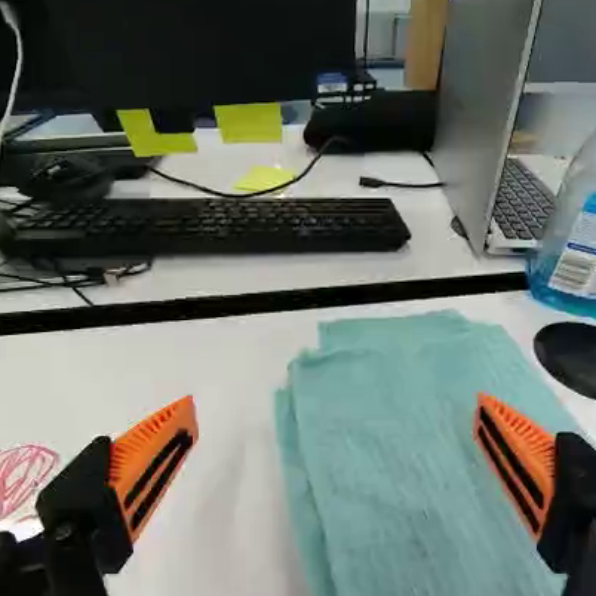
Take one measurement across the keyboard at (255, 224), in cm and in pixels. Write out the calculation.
Real span ~ 43.2 cm
Edge pixels: (15, 229), (403, 222)
Span in pixels = sqrt((403 - 15)**2 + (229 - 222)**2) = 388 px
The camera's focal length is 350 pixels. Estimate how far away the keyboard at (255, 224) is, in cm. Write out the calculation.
Depth = focal length * real span / span in pixels = 350 * 43.2 / 388 = 39.0 cm
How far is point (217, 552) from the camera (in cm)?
19.5
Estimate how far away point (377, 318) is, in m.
0.314
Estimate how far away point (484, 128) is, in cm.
36.0
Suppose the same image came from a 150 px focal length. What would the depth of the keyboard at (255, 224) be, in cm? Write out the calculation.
Depth = focal length * real span / span in pixels = 150 * 43.2 / 388 = 16.7 cm
